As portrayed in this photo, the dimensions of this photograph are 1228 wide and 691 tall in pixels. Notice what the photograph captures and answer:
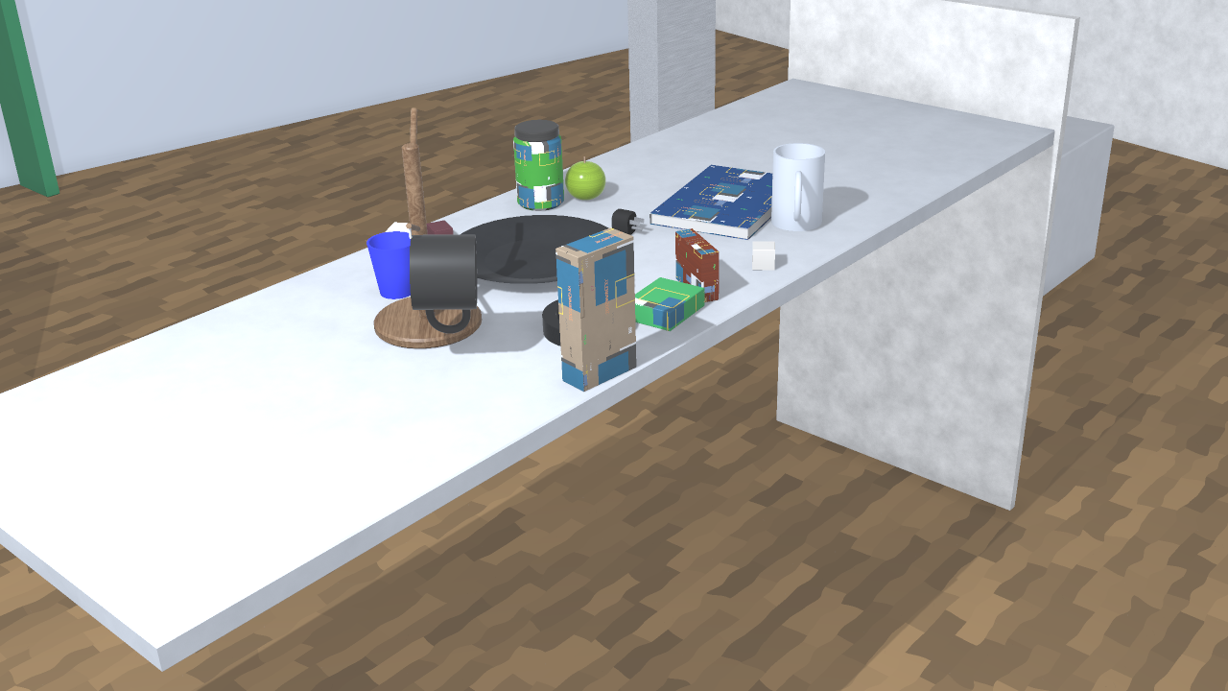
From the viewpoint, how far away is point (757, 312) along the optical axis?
1.767 meters

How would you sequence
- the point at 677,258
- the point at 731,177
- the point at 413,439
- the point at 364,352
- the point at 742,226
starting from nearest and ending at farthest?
the point at 413,439 < the point at 364,352 < the point at 677,258 < the point at 742,226 < the point at 731,177

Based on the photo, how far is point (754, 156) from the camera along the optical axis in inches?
89.37

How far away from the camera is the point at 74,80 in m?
4.649

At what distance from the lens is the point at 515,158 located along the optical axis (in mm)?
2050

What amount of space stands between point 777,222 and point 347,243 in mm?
2374

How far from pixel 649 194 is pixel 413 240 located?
0.658 metres

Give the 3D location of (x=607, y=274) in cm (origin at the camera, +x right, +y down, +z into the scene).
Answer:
(-0.7, -8.2, 151.3)

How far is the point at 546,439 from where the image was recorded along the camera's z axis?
150.0cm

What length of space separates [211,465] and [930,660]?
1401mm

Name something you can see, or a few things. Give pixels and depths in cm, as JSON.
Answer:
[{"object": "plug", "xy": [625, 221], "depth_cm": 195.3}, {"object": "box", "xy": [696, 263], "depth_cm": 174.5}]

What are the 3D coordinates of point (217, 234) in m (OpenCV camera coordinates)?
(-1.260, -0.352, 4.188)

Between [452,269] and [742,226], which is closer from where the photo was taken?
[452,269]

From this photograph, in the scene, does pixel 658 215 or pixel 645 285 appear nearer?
pixel 645 285

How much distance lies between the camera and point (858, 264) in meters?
2.751

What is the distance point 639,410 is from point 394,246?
1.394 meters

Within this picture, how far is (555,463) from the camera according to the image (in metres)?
2.931

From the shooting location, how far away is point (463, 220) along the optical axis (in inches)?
80.55
